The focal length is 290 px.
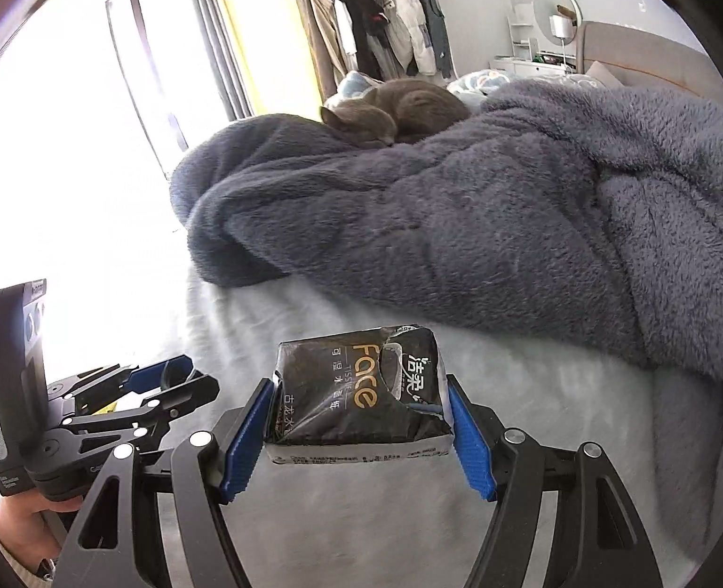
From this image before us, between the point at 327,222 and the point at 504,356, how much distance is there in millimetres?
174

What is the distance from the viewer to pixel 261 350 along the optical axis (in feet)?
0.787

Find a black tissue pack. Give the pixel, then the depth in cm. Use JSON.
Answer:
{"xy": [358, 391], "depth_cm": 9.9}

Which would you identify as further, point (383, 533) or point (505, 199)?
point (505, 199)

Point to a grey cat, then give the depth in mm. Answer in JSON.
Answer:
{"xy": [396, 111], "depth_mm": 394}

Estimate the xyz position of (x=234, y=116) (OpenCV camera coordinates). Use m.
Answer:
(-0.793, -1.122, 1.442)

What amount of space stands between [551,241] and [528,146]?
11.3cm

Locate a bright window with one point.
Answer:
(76, 128)

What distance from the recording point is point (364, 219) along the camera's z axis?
234 mm

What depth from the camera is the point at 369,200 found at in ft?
0.823

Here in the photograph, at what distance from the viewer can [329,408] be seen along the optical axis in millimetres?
95

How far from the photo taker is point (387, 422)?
3.56 inches

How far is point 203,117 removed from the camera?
5.105ft

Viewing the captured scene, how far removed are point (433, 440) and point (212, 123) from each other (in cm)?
223.9

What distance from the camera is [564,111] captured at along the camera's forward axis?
197 mm

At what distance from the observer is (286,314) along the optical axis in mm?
272

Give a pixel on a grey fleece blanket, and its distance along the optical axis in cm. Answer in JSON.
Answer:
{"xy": [452, 231], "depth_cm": 20.3}

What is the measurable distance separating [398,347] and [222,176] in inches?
11.72

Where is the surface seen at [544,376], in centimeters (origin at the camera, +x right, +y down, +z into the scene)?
(13.1, 5.8, 17.1)

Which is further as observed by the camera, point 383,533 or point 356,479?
point 356,479

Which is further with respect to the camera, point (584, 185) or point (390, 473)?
point (584, 185)
